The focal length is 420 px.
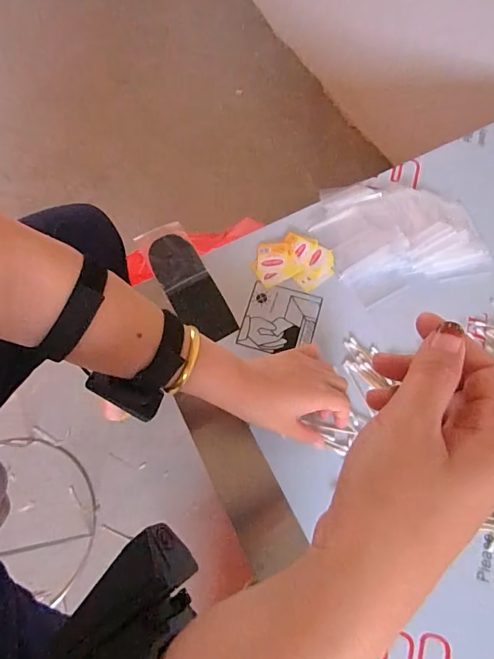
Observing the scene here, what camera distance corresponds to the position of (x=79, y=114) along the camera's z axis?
135.8 centimetres

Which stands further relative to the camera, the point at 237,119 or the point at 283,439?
the point at 237,119

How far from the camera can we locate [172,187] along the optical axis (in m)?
1.162

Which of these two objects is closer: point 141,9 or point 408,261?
point 408,261

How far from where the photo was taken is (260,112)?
133.4 cm

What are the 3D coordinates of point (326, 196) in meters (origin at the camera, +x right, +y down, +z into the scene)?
(0.114, -0.190, 0.602)

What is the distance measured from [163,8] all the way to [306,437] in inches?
65.11

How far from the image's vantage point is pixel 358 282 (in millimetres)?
541

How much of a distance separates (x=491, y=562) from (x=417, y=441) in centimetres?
37.2

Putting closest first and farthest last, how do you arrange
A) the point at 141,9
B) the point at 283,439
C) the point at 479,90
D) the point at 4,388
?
the point at 283,439 < the point at 4,388 < the point at 479,90 < the point at 141,9

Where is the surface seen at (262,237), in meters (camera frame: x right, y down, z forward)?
(0.020, -0.124, 0.568)

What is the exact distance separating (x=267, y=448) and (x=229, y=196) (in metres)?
0.880

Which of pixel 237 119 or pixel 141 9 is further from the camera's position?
pixel 141 9

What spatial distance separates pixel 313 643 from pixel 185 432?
2.605ft

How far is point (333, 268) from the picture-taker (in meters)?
0.554

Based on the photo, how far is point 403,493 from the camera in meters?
0.154

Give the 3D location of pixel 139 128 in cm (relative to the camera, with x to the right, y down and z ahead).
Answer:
(-33.7, -63.0, 131.9)

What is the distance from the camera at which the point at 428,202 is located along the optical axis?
57.7cm

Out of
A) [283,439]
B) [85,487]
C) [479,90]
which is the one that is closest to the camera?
[283,439]

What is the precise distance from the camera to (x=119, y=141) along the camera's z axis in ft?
4.254

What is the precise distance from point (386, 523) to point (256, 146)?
126.6 centimetres

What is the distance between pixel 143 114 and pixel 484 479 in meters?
1.459

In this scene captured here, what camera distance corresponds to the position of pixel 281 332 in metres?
0.523
